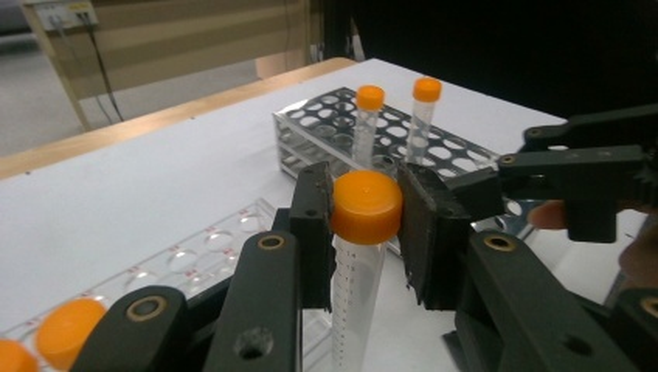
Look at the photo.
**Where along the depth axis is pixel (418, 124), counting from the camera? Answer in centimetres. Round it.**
28 cm

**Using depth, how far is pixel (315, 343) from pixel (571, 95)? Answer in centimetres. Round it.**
106 cm

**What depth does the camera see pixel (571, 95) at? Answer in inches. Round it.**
37 in

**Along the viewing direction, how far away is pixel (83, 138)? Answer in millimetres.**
479 mm

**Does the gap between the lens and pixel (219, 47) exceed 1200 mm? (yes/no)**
Yes

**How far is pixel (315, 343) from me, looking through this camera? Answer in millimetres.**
231 mm

